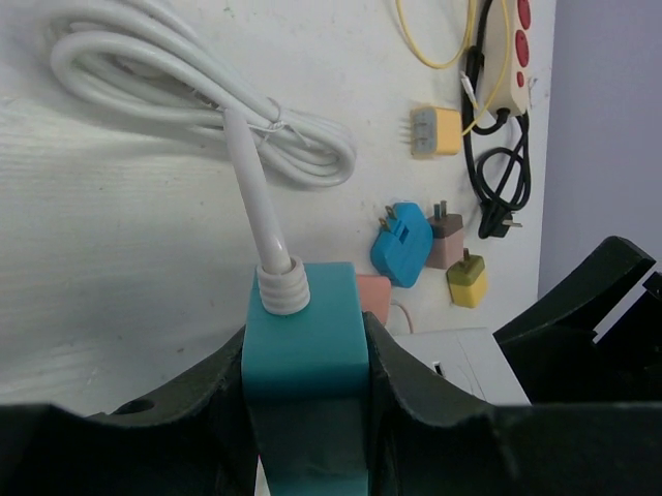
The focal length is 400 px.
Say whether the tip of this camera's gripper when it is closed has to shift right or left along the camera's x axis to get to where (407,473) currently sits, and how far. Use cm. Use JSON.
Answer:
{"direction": "right", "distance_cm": 1.9}

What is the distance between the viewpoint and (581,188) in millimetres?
665

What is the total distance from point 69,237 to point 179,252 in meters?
0.051

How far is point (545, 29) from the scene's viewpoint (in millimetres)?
597

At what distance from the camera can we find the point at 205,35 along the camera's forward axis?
0.698ft

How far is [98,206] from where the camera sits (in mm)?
183

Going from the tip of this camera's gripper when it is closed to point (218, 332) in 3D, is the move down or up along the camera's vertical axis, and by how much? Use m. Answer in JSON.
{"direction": "down", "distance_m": 0.023}

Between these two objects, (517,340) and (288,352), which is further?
(517,340)

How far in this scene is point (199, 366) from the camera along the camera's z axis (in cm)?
9.5

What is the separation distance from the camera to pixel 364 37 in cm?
30.5

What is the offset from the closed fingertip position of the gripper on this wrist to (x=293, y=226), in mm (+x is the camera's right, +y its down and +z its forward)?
(-21, -41, 120)

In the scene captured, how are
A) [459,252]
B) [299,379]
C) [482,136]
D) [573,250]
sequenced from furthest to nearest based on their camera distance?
[573,250] > [482,136] > [459,252] > [299,379]

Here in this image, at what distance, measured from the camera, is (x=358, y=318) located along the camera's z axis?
109 mm

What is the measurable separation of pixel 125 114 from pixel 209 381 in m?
0.155

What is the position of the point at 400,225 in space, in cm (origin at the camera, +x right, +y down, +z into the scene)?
(5.2, -2.1, 33.2)

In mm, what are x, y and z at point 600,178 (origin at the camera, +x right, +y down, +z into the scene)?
(426, -119, 647)

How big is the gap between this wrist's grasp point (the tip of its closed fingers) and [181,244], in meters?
0.102

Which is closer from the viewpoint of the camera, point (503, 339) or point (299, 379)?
point (299, 379)

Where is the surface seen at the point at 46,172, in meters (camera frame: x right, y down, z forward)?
(-0.122, -0.033, 0.167)

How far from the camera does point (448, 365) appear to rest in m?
0.152

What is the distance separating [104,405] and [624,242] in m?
0.254

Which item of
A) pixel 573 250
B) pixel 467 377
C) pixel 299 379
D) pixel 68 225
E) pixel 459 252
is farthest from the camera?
pixel 573 250

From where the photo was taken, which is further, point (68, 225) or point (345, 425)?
point (68, 225)

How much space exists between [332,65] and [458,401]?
0.865ft

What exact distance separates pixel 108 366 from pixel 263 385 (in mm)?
132

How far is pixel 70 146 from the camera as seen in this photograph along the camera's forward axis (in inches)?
6.79

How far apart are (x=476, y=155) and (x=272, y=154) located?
1.018 ft
